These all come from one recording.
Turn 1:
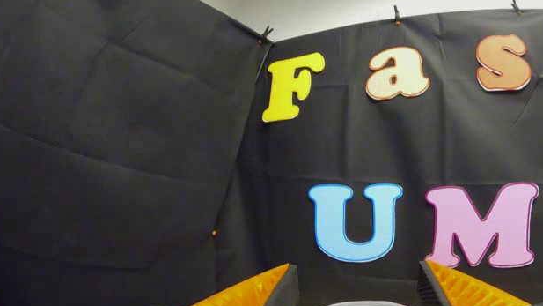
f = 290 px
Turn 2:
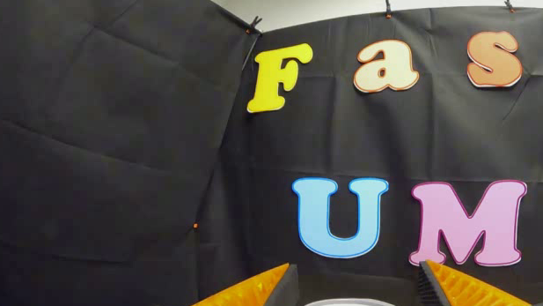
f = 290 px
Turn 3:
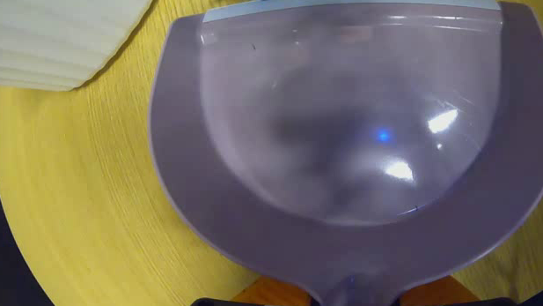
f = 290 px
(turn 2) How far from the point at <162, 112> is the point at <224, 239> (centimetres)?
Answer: 53.9 cm
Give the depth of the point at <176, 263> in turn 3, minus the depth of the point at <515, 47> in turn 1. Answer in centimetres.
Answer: -42.1 cm
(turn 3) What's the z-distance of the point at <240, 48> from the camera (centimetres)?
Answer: 14.8 cm
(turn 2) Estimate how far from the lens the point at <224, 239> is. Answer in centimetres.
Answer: 99.0 cm
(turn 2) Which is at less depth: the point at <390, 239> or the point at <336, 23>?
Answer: the point at <390, 239>
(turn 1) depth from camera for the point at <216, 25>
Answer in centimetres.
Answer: 99.7 cm
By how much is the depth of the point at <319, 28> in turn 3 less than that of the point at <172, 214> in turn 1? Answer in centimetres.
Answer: 70.5 cm
